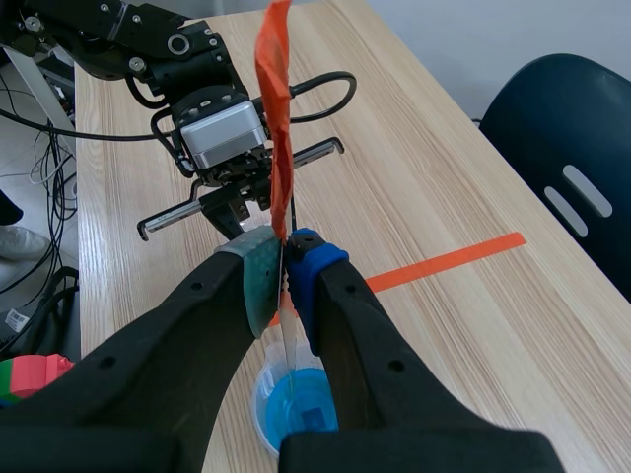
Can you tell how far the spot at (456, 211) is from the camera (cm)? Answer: about 51.3 cm
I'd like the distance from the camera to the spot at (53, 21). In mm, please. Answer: about 257 mm
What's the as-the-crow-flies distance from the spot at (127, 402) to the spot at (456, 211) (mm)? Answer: about 503 mm
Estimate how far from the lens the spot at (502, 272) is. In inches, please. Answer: about 18.2 in
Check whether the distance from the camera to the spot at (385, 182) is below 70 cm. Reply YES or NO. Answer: YES
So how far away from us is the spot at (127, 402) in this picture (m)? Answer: about 0.060 m
